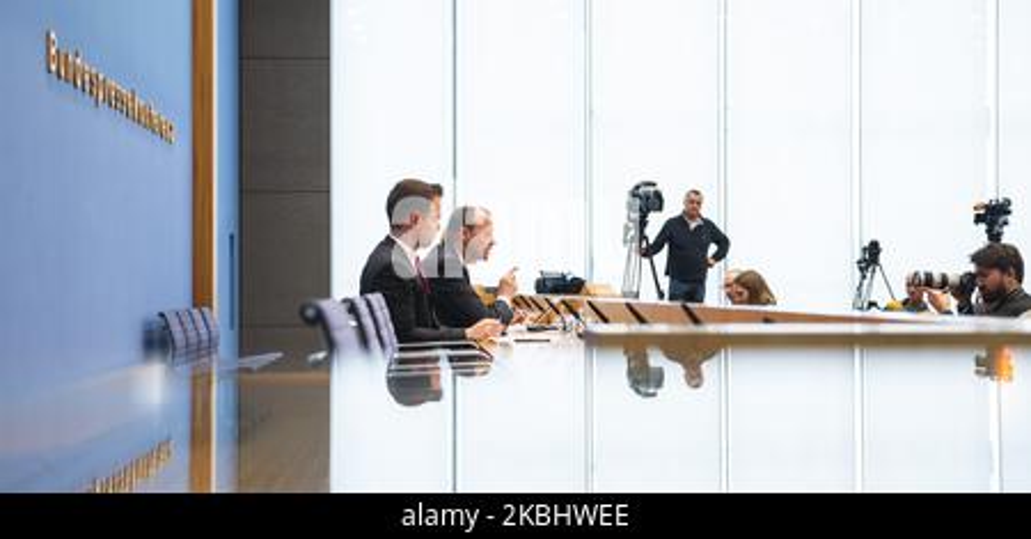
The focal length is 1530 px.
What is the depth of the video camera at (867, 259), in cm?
1009.4
